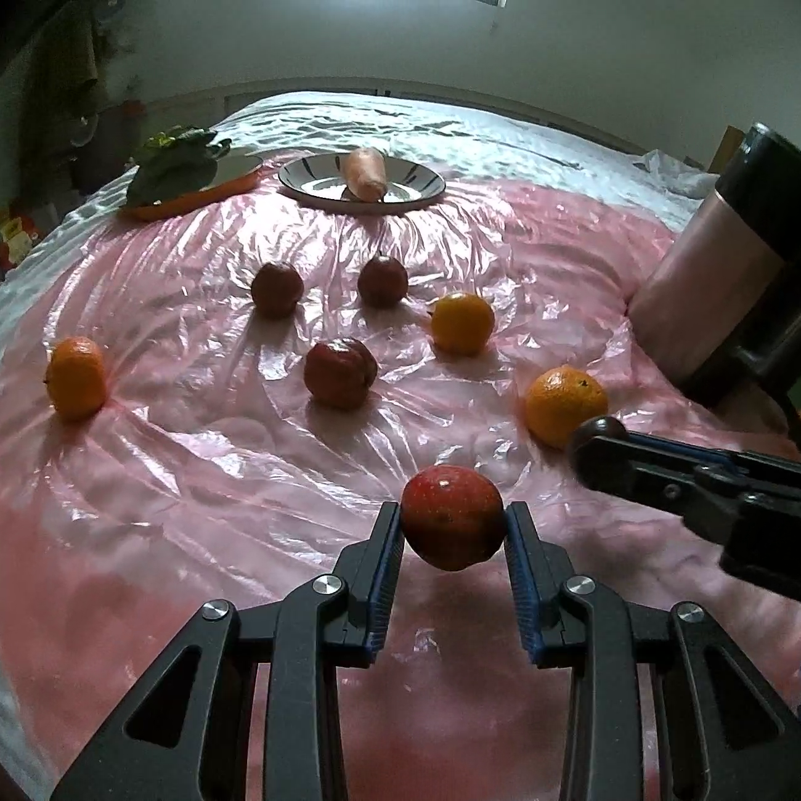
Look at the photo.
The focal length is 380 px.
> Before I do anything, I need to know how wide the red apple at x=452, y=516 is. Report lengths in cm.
3.0 centimetres.
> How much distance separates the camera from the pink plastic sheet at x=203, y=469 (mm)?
136 millimetres.
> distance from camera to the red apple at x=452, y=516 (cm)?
10.2 centimetres.
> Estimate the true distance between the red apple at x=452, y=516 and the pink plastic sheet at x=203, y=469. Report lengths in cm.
11.2 centimetres.
